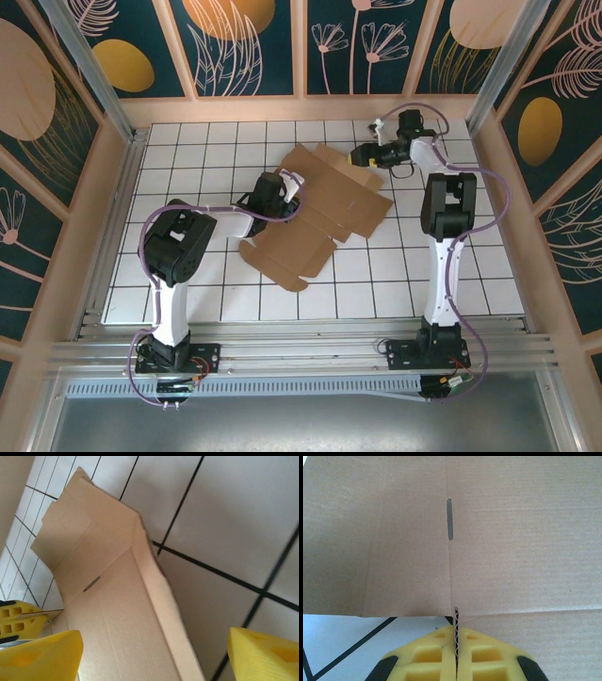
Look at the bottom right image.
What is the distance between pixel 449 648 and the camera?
0.229 ft

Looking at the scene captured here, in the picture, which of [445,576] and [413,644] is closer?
[413,644]

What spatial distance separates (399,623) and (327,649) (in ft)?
0.183

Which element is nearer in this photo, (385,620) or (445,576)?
(445,576)

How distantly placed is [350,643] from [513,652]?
121mm

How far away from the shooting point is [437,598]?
102 millimetres

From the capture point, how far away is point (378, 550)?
111 millimetres

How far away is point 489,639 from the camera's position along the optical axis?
7.7 centimetres

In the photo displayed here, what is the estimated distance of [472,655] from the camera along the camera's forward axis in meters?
0.069

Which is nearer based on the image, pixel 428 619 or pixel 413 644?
pixel 413 644

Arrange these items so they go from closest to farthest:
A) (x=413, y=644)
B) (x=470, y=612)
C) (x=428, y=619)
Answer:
1. (x=413, y=644)
2. (x=470, y=612)
3. (x=428, y=619)

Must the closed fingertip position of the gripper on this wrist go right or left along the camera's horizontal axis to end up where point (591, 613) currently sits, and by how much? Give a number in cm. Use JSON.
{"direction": "right", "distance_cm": 9.1}

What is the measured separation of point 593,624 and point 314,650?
19.5cm

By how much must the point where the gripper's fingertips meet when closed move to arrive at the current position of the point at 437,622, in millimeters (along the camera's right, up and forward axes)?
(-11, -4, 41)

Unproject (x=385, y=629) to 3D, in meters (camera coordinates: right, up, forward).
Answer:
(-0.049, -0.044, 0.137)

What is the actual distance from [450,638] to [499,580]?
44 mm

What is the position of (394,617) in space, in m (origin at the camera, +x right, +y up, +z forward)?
(-0.043, -0.036, 0.140)

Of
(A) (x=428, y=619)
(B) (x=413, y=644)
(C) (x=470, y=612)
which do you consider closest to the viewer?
(B) (x=413, y=644)

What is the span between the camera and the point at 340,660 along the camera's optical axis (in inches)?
5.14

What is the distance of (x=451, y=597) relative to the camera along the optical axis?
102mm

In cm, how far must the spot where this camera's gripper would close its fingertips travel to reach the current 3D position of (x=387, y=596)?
4.3

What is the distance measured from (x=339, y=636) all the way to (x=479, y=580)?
0.115 m

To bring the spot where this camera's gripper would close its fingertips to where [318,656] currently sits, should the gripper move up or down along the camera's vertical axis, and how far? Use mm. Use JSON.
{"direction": "down", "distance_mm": 29}

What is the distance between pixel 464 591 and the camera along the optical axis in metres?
0.102

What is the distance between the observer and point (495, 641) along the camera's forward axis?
0.075m

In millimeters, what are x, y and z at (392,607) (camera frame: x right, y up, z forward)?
(-33, -22, 103)
